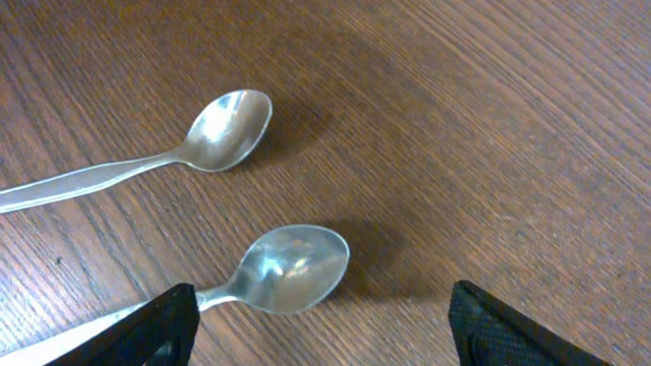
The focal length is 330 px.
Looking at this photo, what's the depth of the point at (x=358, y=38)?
The camera is 14.4 centimetres from the point at (x=358, y=38).
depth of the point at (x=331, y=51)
Looks like 14.2 centimetres.
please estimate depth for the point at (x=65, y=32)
I'd say 14.0 centimetres.
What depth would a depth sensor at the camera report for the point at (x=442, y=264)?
Roughly 12.3 centimetres from the viewpoint.
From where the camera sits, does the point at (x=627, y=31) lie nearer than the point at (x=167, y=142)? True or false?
false
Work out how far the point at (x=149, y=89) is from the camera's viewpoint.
About 13.5 centimetres from the camera.
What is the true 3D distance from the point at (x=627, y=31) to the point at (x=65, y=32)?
It's about 25.0 centimetres.
